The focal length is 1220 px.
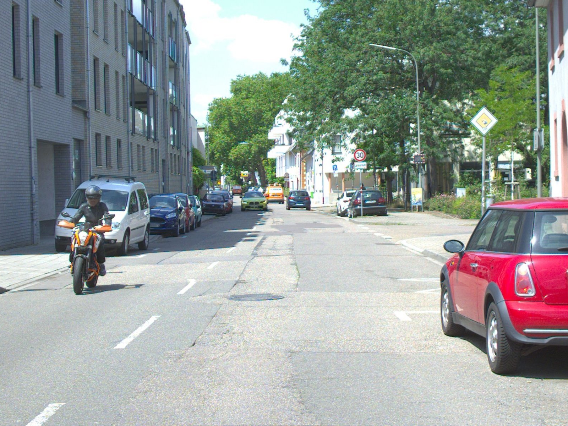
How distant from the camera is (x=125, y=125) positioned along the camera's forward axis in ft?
168

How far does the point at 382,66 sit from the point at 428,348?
54.8m

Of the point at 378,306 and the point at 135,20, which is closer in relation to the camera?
the point at 378,306

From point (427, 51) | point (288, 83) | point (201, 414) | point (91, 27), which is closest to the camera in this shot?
point (201, 414)

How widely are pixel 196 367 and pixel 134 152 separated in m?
43.6

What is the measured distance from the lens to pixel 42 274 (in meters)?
23.4

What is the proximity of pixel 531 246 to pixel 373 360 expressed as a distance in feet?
6.31

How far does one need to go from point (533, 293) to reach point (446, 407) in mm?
1397

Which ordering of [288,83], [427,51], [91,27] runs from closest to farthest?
[91,27], [427,51], [288,83]

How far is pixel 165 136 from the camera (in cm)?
6612

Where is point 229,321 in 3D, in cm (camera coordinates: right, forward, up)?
(-64, 1423, -126)

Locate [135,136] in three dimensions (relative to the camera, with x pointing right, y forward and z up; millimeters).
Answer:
(-6594, 53907, 3395)

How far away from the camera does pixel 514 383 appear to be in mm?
9667

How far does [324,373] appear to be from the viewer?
10106 millimetres

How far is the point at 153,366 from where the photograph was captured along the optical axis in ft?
35.2

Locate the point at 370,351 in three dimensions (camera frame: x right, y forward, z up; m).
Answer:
(0.81, 11.32, -1.28)

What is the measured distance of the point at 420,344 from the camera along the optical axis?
11.9 meters

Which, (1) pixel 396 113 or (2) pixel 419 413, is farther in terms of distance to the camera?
(1) pixel 396 113

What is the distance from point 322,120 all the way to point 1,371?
5935 cm

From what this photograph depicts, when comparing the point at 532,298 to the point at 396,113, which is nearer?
the point at 532,298

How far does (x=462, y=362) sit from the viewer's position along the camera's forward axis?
10.9 metres

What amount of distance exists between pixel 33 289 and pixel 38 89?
14.4 meters

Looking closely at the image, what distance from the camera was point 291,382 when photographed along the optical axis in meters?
9.65
